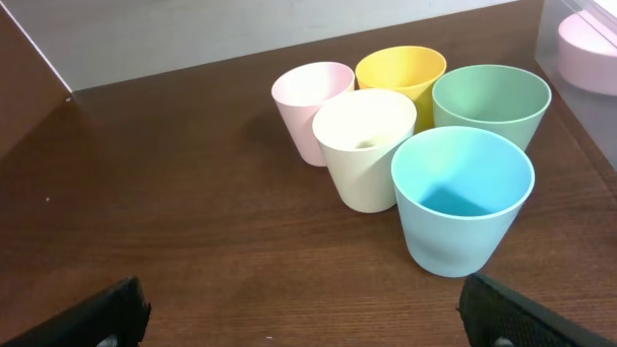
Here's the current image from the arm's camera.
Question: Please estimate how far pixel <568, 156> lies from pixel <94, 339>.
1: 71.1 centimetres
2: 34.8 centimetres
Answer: 2

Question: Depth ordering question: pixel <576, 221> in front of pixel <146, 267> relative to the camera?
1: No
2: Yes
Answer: 2

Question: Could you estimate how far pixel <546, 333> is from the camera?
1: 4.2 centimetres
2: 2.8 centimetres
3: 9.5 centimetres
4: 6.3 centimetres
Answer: 4

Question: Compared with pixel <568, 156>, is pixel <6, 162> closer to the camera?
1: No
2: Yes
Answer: 1

